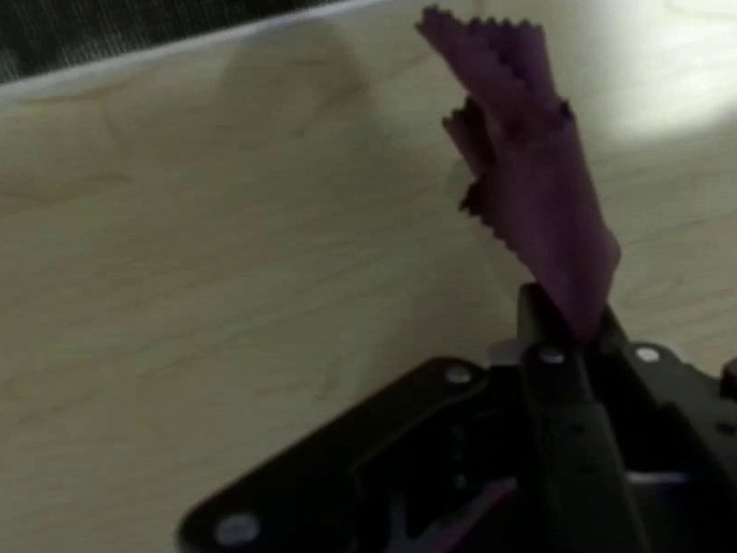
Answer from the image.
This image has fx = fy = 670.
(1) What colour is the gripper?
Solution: Mostly black
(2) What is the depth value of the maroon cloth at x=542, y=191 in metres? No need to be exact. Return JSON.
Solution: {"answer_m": 0.14}
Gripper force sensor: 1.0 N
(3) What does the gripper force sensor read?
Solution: The gripper force sensor reads 1.0 N.
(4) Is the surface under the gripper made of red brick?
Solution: No, it looks like pale wood.
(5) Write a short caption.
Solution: A robot gripper holds a purplish cloth with zigzag edges above a pale wooden surface.
